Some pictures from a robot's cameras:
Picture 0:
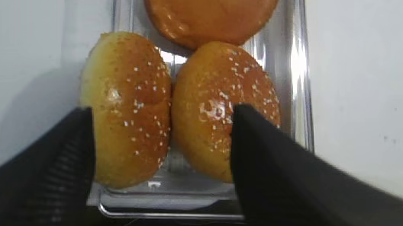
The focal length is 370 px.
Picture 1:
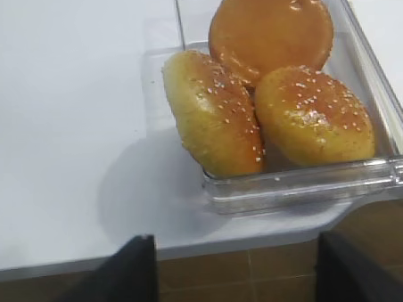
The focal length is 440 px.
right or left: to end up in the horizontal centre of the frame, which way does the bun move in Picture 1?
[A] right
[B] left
B
